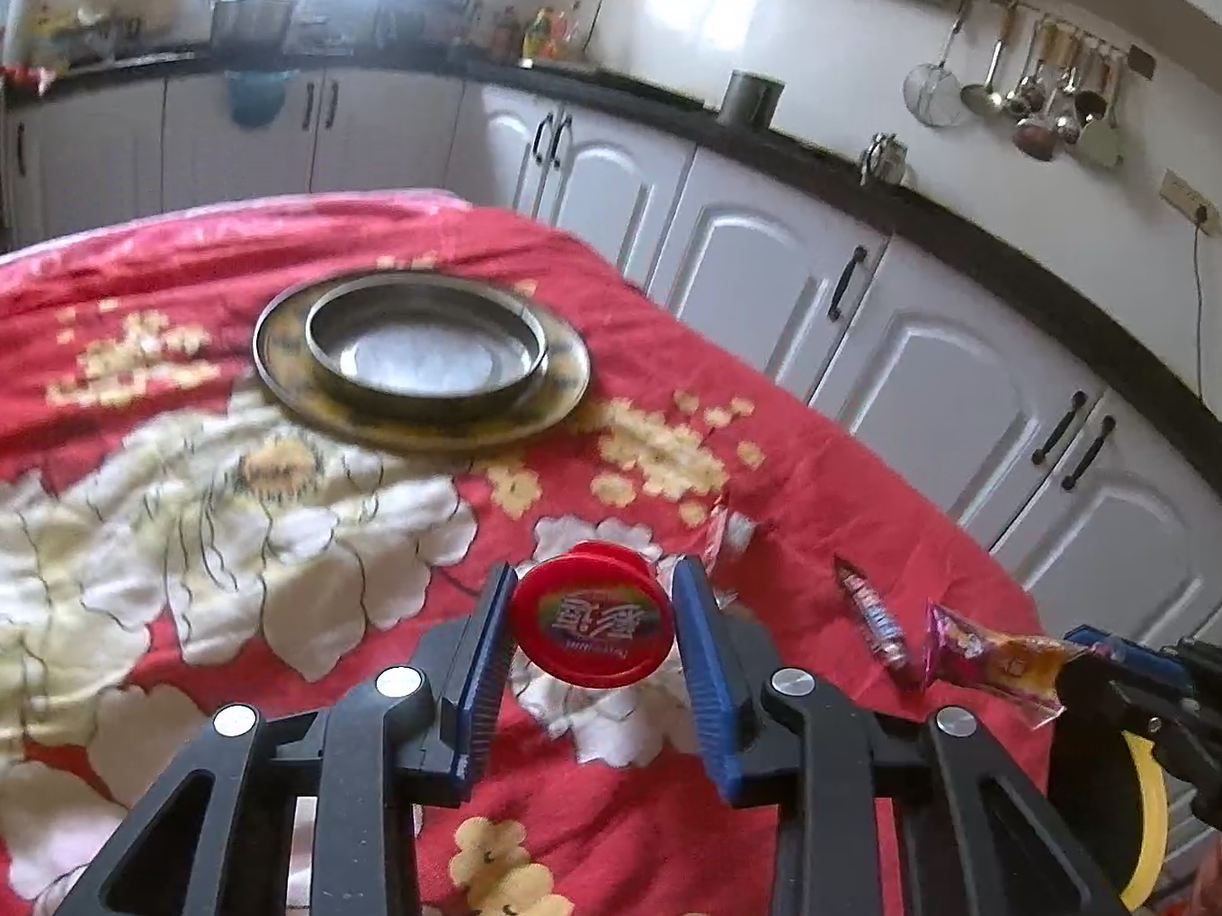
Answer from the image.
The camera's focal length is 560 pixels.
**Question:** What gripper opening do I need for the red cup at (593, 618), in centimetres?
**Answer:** 3.3 centimetres

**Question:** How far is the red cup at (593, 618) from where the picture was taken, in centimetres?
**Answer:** 11.1 centimetres

